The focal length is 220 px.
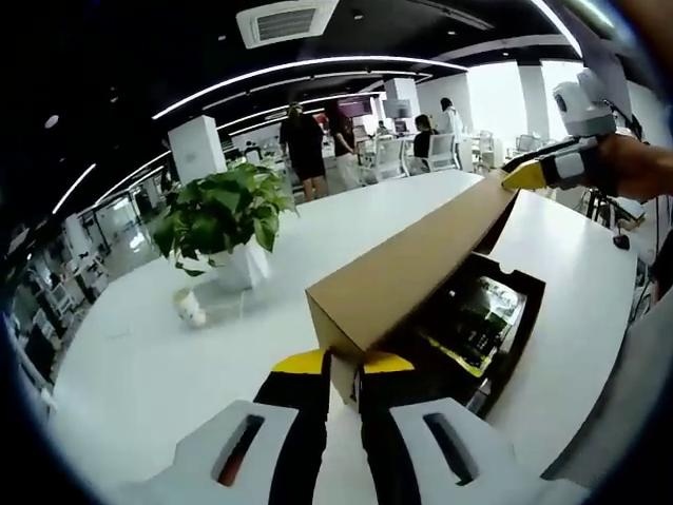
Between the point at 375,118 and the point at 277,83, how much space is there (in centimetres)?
250.2

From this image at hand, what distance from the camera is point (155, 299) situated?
580mm

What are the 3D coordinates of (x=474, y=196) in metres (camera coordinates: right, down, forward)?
(0.116, -0.047, 0.159)

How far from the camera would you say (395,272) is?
109 mm

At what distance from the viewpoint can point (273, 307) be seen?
45.6 centimetres

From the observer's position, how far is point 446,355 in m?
0.214

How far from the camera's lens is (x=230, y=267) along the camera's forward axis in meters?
0.483

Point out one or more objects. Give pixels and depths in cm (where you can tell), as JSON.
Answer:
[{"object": "small paper cup", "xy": [191, 307], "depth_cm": 41.4}, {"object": "shoe box", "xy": [513, 315], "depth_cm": 22.3}, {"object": "long white table", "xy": [157, 360]}, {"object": "potted plant", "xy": [222, 225], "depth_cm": 41.2}, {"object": "brown cardboard lid", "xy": [410, 270], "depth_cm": 10.8}]

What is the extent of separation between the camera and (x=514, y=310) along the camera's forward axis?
0.229 meters

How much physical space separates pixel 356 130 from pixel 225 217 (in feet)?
11.360

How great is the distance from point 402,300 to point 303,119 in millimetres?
2846

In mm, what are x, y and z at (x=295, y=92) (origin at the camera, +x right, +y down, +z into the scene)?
(-1165, -4415, 4933)

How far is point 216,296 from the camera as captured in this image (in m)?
0.531

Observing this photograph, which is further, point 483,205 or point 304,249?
point 304,249

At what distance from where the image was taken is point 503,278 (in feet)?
0.914

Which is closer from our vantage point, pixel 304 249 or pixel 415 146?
pixel 304 249

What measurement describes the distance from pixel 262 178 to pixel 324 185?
245.2 cm
